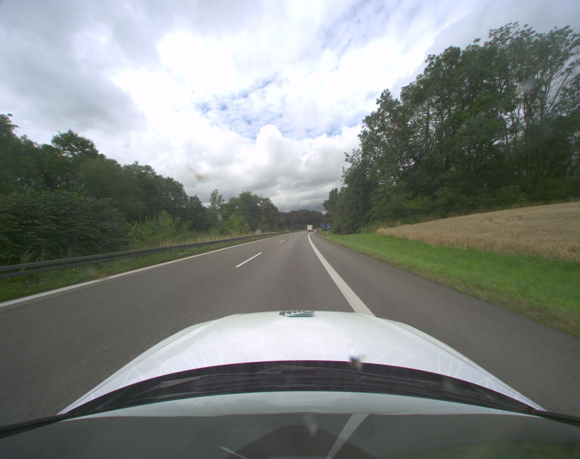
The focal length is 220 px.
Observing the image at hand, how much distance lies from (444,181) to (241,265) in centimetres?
3143

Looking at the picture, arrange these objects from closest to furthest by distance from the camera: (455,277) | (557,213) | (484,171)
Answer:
(455,277) < (557,213) < (484,171)

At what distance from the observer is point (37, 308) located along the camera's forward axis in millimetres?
4450

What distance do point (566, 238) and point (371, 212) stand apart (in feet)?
87.5

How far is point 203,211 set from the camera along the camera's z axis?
71497 millimetres

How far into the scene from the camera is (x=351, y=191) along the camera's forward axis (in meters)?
36.7

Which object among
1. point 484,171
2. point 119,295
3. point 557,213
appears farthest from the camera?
point 484,171

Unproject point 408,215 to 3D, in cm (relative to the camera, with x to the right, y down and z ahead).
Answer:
(1504, -165, 2855)

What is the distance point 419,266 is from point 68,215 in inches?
579

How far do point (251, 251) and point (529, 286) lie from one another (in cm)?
1388

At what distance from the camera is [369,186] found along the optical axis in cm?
3691

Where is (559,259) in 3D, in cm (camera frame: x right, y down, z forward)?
(853, 98, 696)

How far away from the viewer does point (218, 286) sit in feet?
19.8

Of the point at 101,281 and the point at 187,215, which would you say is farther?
the point at 187,215

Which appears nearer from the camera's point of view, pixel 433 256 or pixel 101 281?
pixel 101 281

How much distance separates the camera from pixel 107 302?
15.7 feet

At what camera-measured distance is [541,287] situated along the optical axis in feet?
16.0

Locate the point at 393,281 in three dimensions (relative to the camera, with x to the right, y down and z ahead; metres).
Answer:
(2.85, 1.50, 6.21)

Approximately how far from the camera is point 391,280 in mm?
6354

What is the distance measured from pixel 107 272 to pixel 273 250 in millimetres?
9590

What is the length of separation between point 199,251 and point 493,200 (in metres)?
36.0

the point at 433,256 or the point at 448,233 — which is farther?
the point at 448,233

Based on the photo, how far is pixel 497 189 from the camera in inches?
1182
